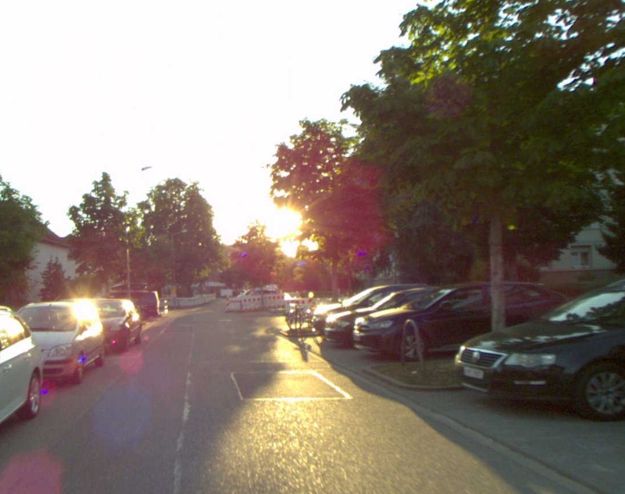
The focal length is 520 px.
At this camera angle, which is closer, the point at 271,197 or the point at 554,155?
the point at 554,155

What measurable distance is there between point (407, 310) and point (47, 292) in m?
29.6

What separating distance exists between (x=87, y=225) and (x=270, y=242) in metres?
18.1

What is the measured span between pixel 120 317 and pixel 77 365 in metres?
7.39

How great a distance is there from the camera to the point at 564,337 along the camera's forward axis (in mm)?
7145

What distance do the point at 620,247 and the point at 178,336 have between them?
63.9ft

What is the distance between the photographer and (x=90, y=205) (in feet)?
83.1

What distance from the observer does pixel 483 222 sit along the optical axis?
9314mm

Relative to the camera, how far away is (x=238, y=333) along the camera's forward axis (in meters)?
20.0

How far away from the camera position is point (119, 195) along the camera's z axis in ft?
88.7

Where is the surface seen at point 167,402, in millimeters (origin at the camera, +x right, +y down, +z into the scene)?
(-2242, 2344, 7435)

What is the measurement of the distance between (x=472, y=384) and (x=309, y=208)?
11.2 m

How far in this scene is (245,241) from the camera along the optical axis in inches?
1558

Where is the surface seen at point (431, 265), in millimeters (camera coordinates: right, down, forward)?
(7675, 1437, 39942)

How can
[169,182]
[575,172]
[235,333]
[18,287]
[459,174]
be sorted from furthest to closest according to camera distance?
1. [169,182]
2. [18,287]
3. [235,333]
4. [575,172]
5. [459,174]

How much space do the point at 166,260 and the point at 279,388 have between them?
50.3 metres

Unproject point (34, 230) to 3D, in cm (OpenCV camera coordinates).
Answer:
(-1794, -121, 3046)

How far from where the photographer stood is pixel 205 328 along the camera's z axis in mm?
22670

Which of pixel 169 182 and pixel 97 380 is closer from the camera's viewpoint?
pixel 97 380

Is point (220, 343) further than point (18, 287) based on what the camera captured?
No

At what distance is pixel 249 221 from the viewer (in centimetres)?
4161

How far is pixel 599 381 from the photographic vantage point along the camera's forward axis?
6096 mm

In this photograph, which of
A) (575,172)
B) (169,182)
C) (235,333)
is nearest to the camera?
(575,172)
